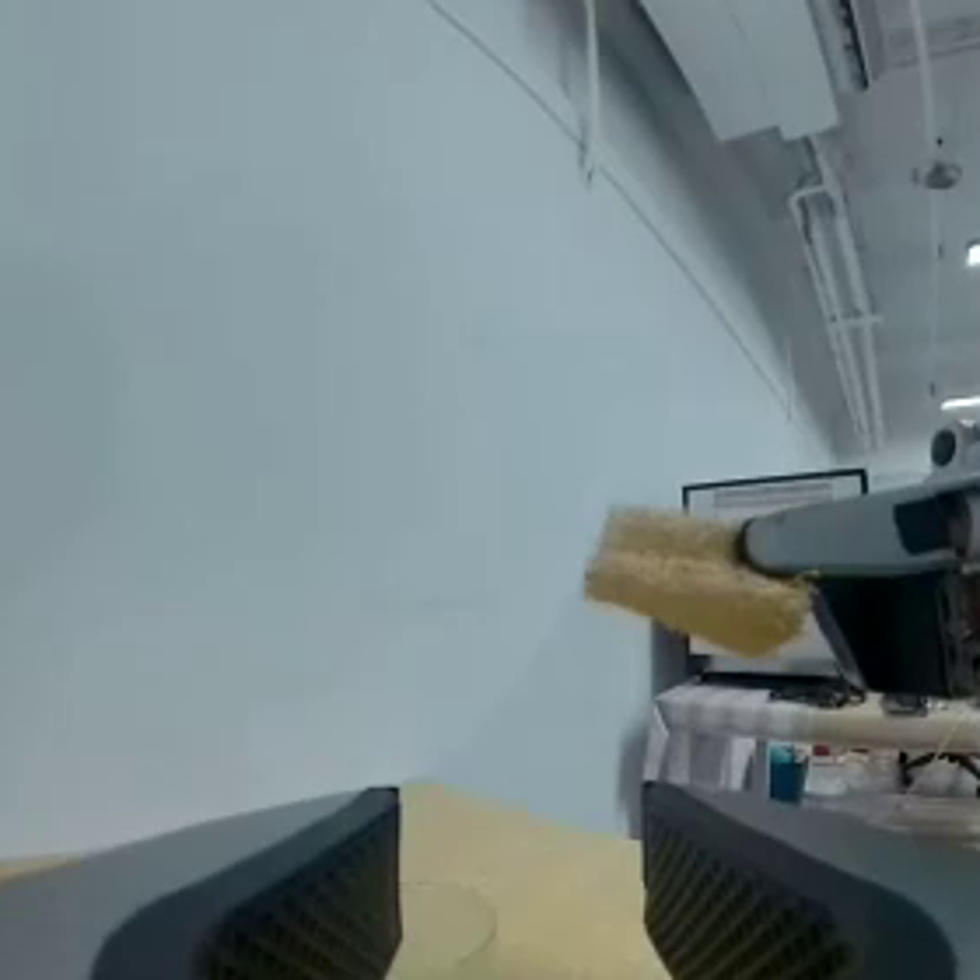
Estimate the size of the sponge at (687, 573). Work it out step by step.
True size: about 8.4 cm
Edges: (603, 540), (805, 619)
Size in the image = sqrt((805 - 603)^2 + (619 - 540)^2) = 217 px
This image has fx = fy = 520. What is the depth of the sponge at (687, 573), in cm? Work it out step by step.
Depth = focal length * true size / size in the image = 520 * 8.4 / 217 = 20.1 cm
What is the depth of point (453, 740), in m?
0.746
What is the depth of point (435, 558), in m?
0.749
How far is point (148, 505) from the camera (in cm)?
45.2
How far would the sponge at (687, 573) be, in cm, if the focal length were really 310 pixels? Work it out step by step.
Depth = focal length * true size / size in the image = 310 * 8.4 / 217 = 12.0 cm
